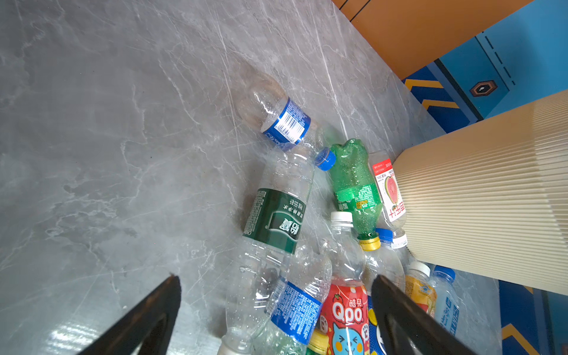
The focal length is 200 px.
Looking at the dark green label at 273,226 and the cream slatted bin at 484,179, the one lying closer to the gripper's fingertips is the dark green label.
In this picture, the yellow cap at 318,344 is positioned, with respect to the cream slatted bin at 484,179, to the left.
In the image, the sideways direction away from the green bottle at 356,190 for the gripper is left.
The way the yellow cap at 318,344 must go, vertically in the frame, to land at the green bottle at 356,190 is up.
